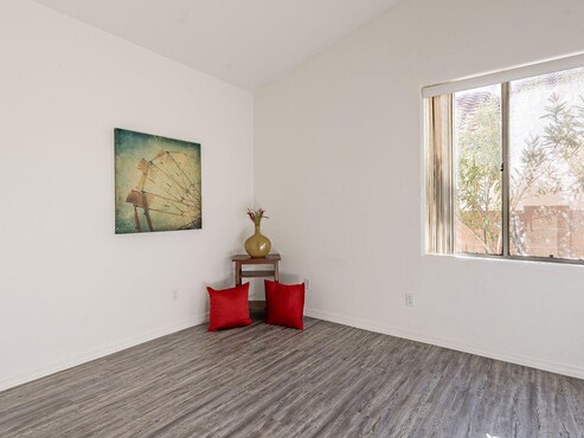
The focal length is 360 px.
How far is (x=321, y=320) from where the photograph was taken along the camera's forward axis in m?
4.06

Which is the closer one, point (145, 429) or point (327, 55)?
point (145, 429)

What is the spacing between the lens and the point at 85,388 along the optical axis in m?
2.47

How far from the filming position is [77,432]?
2010 mm

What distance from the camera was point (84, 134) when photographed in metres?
2.83

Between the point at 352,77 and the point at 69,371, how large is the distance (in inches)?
147

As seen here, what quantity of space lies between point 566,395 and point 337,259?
83.3 inches

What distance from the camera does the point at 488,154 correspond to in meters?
3.24

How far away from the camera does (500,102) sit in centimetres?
316

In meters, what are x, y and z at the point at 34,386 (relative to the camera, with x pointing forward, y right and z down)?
(2.48, -1.82, 1.18)

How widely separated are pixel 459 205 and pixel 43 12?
3786 mm

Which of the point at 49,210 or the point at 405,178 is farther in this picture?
the point at 405,178

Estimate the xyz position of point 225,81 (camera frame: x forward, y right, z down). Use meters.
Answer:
(4.13, -0.78, -1.62)

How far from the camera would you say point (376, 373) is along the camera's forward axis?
9.19ft

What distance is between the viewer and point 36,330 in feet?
8.47

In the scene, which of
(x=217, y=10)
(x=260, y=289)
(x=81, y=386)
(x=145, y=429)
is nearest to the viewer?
(x=145, y=429)

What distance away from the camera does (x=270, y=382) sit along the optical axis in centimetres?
262

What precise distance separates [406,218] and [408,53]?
1580mm

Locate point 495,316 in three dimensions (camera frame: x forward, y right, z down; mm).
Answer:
(3113, 1700, 814)

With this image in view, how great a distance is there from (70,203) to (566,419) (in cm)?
367

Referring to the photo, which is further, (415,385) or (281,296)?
(281,296)

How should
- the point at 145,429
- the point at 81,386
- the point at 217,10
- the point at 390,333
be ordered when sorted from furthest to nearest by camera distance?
1. the point at 390,333
2. the point at 217,10
3. the point at 81,386
4. the point at 145,429

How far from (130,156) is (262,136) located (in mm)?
1793
